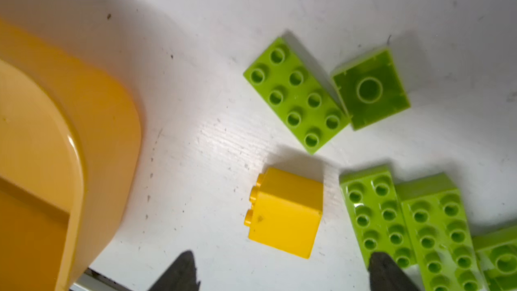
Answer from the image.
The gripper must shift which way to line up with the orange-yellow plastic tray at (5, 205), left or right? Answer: left
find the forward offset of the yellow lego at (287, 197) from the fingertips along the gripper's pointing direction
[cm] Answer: 6
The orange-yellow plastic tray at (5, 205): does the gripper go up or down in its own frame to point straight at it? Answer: down
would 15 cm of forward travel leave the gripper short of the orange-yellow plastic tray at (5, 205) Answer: No.
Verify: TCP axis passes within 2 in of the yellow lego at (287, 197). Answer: Yes.
